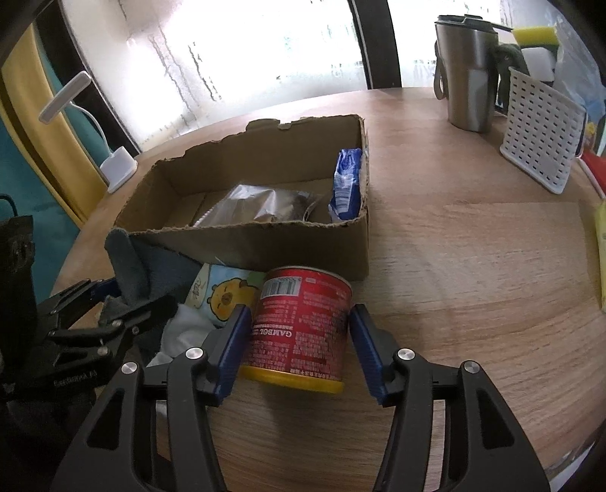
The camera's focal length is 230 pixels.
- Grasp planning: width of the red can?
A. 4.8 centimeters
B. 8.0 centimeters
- A
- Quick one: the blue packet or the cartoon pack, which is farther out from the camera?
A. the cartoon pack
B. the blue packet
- A
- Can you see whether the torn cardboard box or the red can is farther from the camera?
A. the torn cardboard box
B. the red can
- A
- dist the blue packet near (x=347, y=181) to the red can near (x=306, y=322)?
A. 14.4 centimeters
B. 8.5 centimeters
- B
